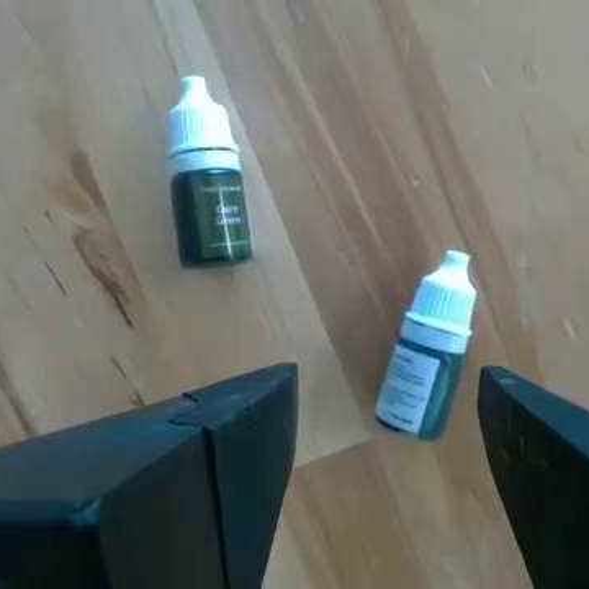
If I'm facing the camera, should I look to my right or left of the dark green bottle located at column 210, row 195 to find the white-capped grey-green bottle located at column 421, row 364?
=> left
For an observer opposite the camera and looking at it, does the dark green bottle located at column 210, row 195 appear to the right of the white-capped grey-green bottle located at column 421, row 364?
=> yes
